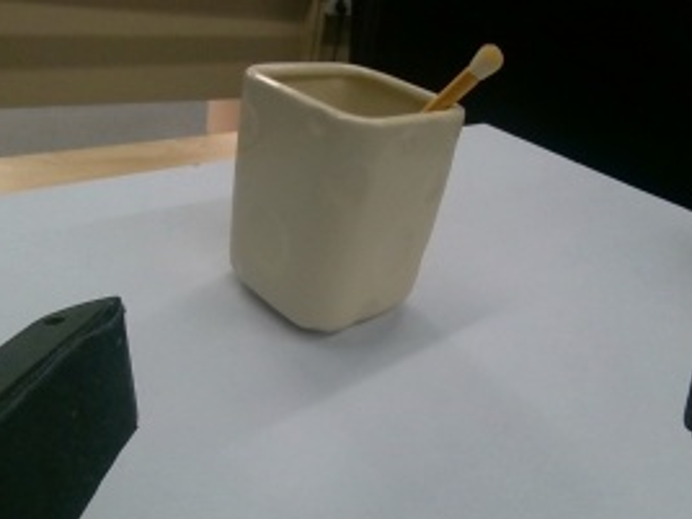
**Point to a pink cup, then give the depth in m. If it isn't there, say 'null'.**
null

